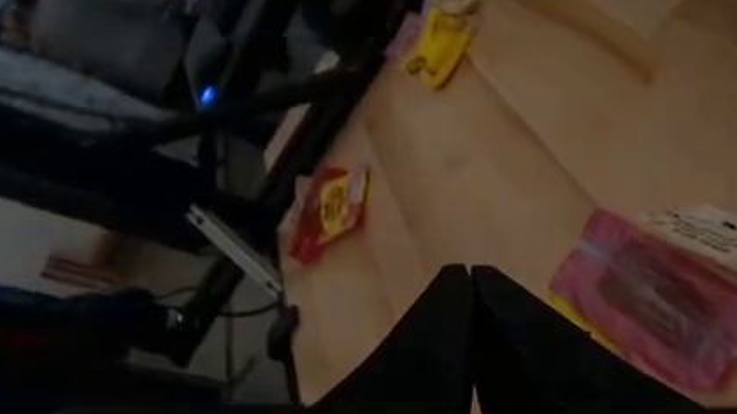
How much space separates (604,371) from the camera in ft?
0.209

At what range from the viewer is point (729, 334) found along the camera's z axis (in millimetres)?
244

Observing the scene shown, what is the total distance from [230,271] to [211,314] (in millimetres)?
91

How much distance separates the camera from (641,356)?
10.85 inches

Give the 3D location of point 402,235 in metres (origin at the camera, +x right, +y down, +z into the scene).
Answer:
(0.030, 0.025, 0.496)

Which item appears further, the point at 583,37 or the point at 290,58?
the point at 290,58

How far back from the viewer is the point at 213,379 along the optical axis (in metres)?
2.888

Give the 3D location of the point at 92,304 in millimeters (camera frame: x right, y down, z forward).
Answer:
(-377, 133, 820)

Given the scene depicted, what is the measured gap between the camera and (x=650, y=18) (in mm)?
340

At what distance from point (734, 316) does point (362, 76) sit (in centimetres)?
48.4

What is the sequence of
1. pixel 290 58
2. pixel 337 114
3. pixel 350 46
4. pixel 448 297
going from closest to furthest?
pixel 448 297
pixel 350 46
pixel 337 114
pixel 290 58

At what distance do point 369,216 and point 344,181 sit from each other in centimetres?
6.6

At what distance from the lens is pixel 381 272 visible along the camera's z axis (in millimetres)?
507

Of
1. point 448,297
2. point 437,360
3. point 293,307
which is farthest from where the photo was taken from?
point 293,307

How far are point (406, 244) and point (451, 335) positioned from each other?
0.415 meters

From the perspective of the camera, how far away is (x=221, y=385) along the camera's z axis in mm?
2852

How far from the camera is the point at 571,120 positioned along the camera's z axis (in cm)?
37.1

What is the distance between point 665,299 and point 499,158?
17.6cm

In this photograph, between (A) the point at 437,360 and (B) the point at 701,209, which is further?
(B) the point at 701,209

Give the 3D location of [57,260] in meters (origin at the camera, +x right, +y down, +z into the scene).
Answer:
(-1.756, 0.301, 3.398)

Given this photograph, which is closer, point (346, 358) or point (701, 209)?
point (701, 209)

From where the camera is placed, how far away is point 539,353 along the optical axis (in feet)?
0.225

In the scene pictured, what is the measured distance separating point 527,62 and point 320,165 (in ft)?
1.080
